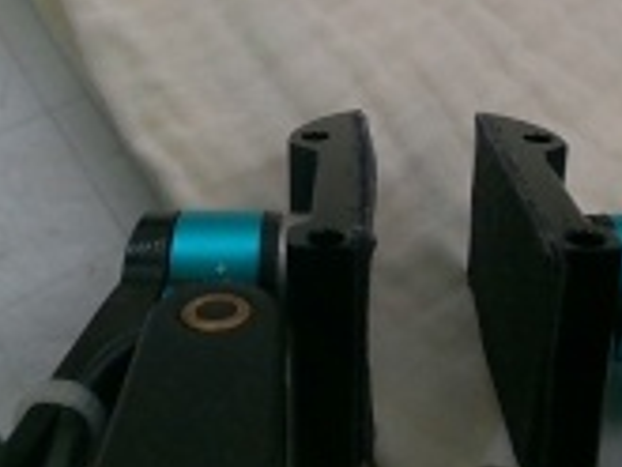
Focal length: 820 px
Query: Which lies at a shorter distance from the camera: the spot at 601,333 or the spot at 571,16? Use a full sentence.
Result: Between the spot at 571,16 and the spot at 601,333, the nearer to the camera turns out to be the spot at 601,333.
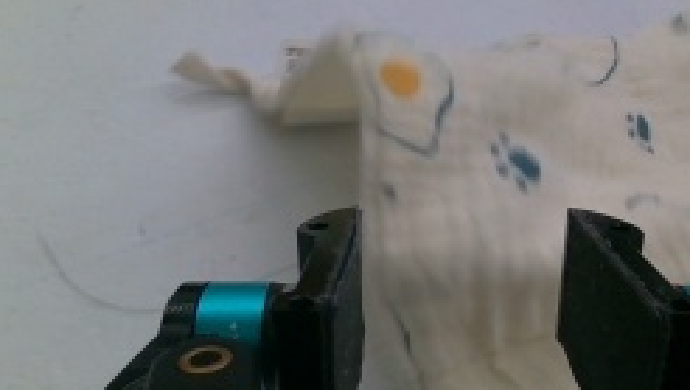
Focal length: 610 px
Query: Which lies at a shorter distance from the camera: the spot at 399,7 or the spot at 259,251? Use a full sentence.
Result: Between the spot at 259,251 and the spot at 399,7, the nearer to the camera turns out to be the spot at 259,251.
